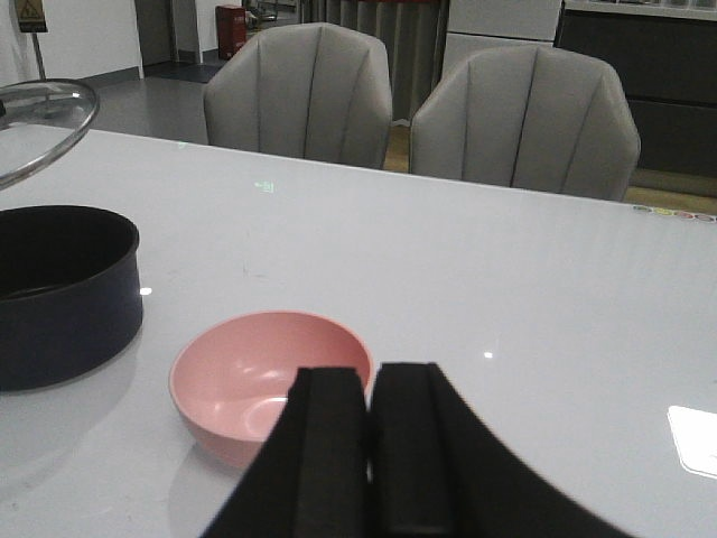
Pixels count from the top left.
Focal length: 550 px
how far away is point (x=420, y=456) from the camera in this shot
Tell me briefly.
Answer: The camera is 0.087 m from point (x=420, y=456).
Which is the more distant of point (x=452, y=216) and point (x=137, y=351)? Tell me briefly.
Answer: My answer is point (x=452, y=216).
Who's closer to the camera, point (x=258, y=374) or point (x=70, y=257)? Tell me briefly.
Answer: The closer one is point (x=258, y=374).
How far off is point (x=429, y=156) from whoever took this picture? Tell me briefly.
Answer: Its depth is about 1.244 m.
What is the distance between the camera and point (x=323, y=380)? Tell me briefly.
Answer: Depth: 0.103 m.
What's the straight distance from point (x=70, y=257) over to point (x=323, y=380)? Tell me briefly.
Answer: Around 0.515 m, point to point.
